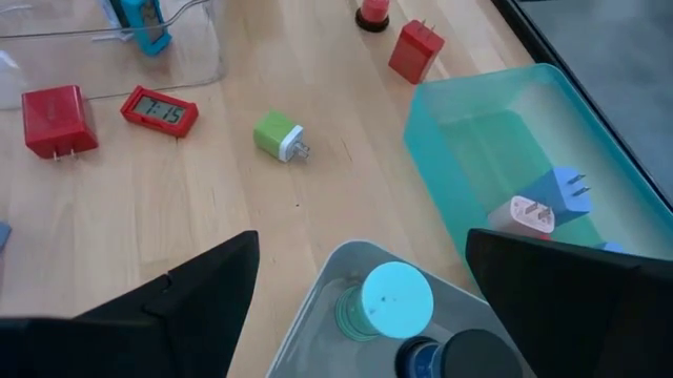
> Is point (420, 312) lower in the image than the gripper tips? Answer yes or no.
Yes.
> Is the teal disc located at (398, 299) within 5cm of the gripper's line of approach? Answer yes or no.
No
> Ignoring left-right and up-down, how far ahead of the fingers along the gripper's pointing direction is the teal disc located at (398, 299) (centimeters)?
The teal disc located at (398, 299): 6.8cm.
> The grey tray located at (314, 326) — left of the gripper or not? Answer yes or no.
Yes
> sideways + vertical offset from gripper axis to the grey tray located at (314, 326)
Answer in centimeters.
The gripper should go 2.8cm left and 14.7cm down.
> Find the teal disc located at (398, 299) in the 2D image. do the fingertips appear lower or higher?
The fingertips are higher in the 2D image.
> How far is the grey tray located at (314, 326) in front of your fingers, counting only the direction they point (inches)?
Close to 4.9in.
